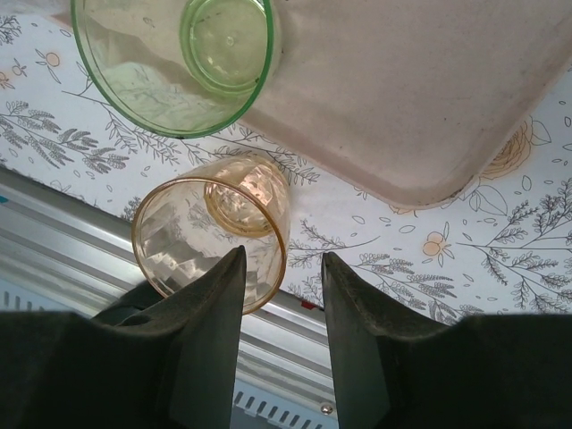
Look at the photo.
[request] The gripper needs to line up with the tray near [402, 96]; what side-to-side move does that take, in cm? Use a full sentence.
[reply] Measured left/right from the fingertips, the tray near [402, 96] sits 6 centimetres to the right.
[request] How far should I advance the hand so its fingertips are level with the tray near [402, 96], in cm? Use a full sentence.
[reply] Along the gripper's pointing direction, the tray near [402, 96] lies ahead of the fingertips by 9 centimetres.
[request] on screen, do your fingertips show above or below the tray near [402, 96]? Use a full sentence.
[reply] The fingertips appear below the tray near [402, 96] in the frame.
